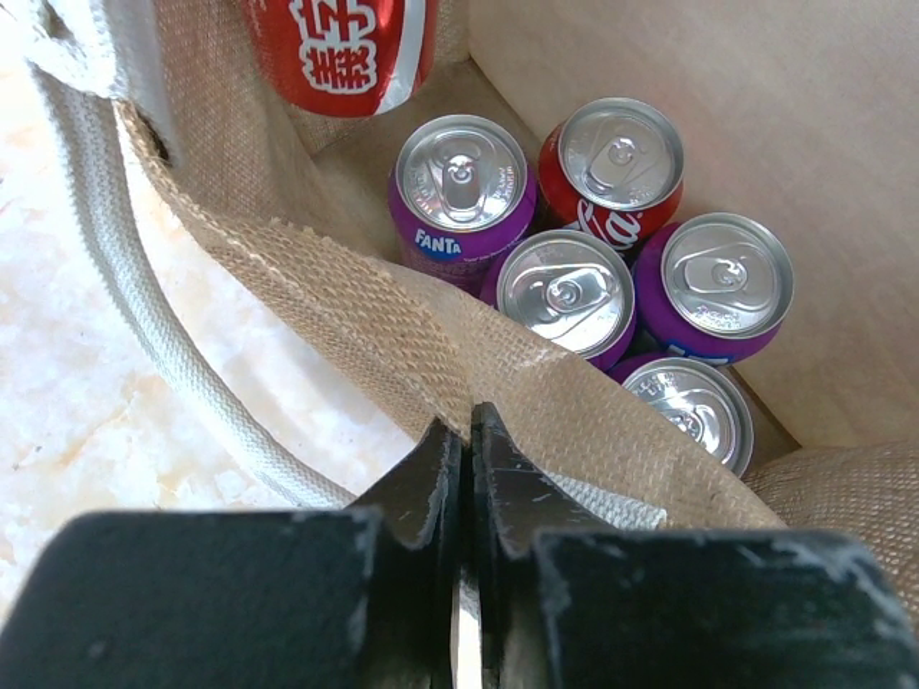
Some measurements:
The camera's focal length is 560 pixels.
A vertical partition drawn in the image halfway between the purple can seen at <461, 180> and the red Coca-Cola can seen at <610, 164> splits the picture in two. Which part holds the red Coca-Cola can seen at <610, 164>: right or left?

right

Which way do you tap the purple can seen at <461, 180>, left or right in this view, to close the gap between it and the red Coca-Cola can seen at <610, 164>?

right

